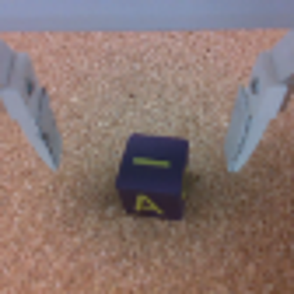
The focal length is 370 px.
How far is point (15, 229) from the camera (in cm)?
22.2
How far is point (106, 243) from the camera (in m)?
0.21
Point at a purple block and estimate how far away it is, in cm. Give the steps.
Pixel: (152, 180)
Endpoints: (148, 214), (154, 137)
Apparent size = √((154 − 148)² + (214 − 137)²) = 77 px
Real size ≈ 4.3 cm
Depth = focal length × real size ÷ apparent size = 370 × 4.3 ÷ 77 = 20.7 cm
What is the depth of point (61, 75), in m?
0.29
